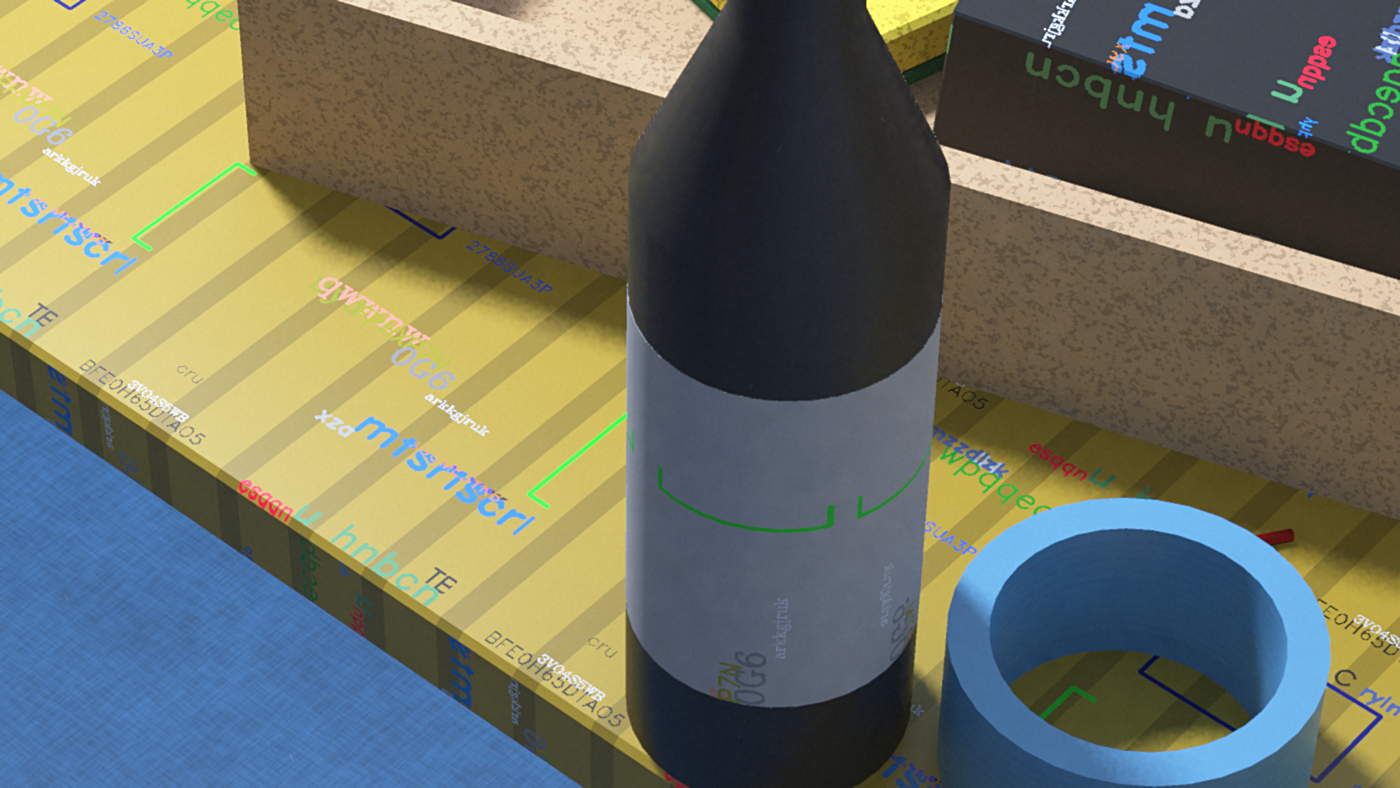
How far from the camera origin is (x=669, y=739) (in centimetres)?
112.5

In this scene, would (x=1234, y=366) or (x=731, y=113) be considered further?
(x=1234, y=366)

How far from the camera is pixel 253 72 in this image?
127.1cm

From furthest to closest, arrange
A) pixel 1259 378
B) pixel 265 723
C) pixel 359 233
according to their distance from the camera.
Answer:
pixel 265 723 → pixel 359 233 → pixel 1259 378

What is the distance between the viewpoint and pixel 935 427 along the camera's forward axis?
4.021 feet

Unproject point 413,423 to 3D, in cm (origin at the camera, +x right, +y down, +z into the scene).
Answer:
(-8.1, 0.8, 122.4)

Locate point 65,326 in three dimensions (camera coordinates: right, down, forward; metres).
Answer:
(-0.182, -0.019, 1.249)

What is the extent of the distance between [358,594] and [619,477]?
0.080m

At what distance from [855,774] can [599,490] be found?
4.94 inches

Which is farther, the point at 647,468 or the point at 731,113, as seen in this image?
the point at 647,468

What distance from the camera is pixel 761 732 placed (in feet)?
3.632

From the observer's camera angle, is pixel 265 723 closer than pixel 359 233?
No

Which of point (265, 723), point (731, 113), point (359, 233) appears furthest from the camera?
point (265, 723)

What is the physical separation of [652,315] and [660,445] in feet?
0.133

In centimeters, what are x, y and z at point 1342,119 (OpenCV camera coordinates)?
(18.1, -7.7, 122.7)

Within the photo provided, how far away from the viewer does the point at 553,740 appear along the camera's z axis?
1.164 m

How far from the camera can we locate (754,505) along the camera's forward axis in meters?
1.047

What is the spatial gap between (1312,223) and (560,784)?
45.55 inches

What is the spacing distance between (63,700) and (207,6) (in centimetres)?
108.6

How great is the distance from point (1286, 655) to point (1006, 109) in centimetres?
22.2

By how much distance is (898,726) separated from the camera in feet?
3.728

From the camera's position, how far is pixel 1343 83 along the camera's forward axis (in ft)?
4.058

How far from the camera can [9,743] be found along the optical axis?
92.74 inches
